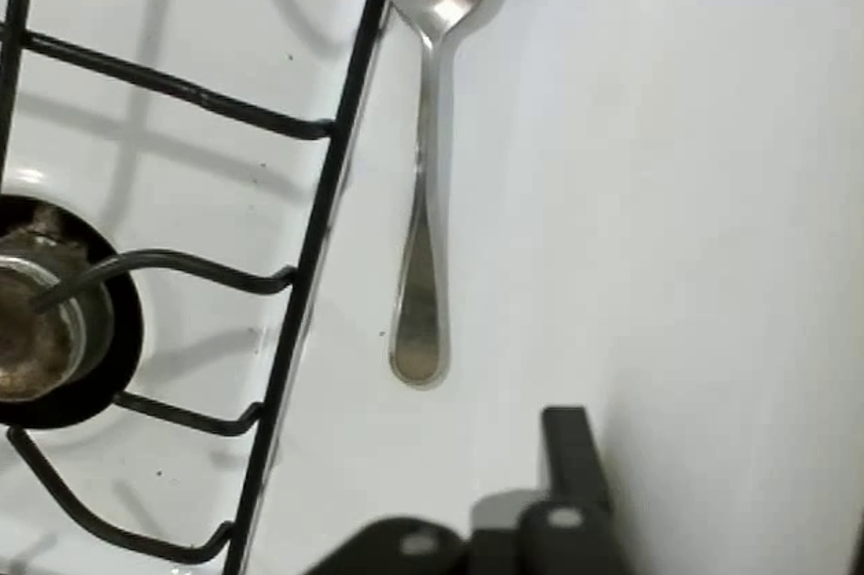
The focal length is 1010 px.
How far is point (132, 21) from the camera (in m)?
0.387
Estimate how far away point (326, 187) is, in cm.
38.1
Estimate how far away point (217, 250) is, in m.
0.410
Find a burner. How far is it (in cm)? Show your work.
Location: (36, 367)
Edges: (5, 197), (38, 428)
Apparent span = sqrt((38 - 5)**2 + (428 - 197)**2) = 233 px
Real span ~ 9.9 cm
Distance = focal length * real span / apparent span = 1010 * 9.9 / 233 = 42.9 cm
